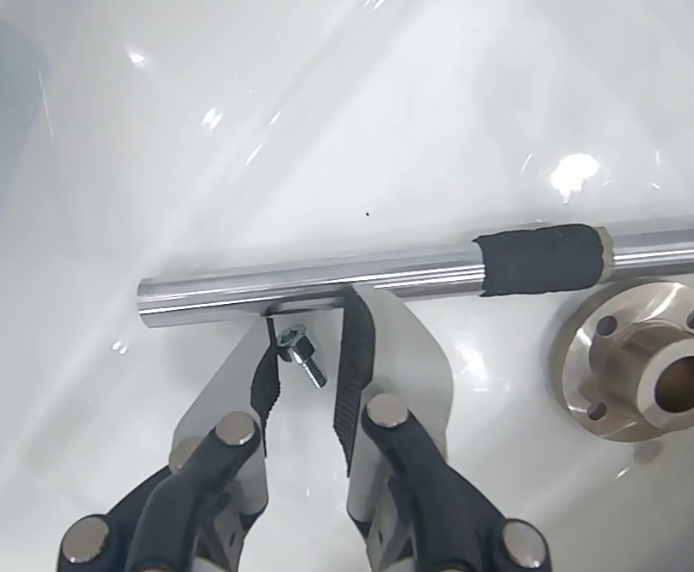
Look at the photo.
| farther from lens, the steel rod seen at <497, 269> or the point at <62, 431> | The point at <62, 431>. |
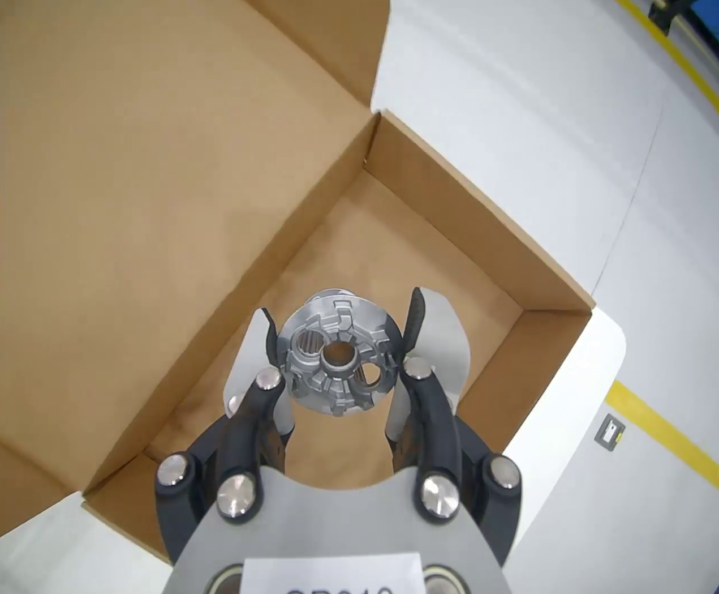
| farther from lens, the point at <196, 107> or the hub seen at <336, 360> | The point at <196, 107>. |
